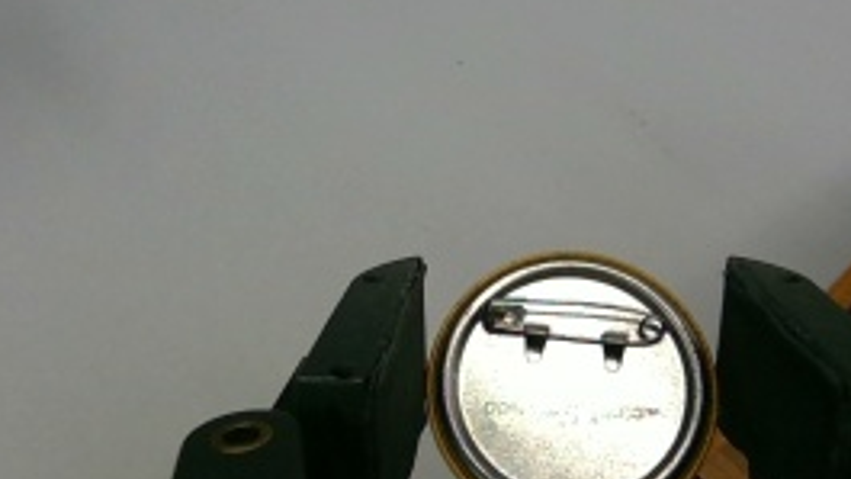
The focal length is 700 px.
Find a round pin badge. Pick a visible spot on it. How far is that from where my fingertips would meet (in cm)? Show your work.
Where the fingertips would meet: pixel (567, 307), depth: about 11.2 cm
Round pin badge: pixel (573, 390), depth: about 9.0 cm
Forward = object depth - fingertip depth = 9.0 - 11.2 = -2.2 cm
Right of the fingertips: about -0.1 cm
Down from the fingertips: about 0.9 cm
Total distance = sqrt(forward^2 + right^2 + down^2) = sqrt((-2.2)^2 + (-0.1)^2 + 0.9^2) = 2.4 cm
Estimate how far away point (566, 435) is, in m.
0.087
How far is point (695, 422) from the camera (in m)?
0.087
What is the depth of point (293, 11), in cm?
29.2
